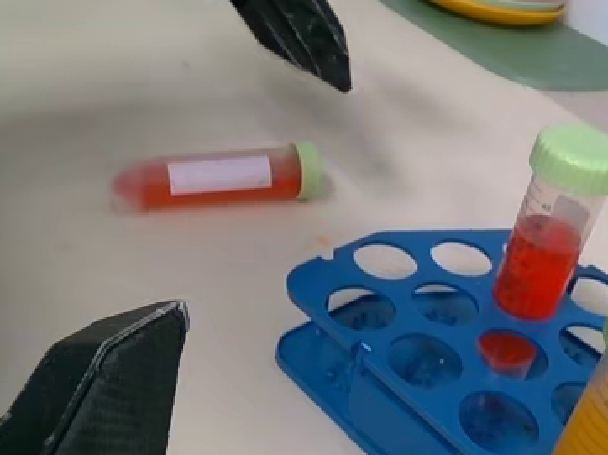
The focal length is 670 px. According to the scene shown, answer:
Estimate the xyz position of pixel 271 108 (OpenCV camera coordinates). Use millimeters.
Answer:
(-24, -87, 500)

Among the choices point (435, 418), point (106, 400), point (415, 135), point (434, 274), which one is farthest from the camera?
point (415, 135)

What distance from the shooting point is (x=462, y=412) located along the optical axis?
0.23 m

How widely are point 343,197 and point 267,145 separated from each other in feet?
0.24

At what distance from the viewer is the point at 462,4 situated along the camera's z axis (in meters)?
0.72

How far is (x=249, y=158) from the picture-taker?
377 mm

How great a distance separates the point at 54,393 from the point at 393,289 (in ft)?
0.70

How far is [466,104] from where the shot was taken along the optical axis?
0.56 m

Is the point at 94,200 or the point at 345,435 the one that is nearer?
the point at 345,435

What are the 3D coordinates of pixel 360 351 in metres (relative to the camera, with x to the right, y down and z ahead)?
(0.021, 0.046, 0.244)

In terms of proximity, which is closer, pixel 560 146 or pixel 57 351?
pixel 57 351

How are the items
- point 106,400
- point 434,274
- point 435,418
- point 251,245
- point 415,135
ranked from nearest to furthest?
point 106,400, point 435,418, point 434,274, point 251,245, point 415,135

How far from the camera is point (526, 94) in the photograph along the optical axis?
0.60 m

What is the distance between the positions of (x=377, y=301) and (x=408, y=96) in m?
0.32

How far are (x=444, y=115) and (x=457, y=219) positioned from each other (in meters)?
0.15

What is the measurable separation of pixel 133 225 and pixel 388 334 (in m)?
0.17

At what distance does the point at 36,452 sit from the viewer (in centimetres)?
6.1

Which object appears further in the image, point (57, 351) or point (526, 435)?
point (526, 435)

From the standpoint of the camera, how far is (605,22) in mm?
743

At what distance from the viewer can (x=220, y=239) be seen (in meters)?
0.36

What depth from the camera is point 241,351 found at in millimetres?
297

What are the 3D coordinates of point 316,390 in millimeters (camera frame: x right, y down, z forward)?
(5, 69, 278)

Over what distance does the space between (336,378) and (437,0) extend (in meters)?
0.57
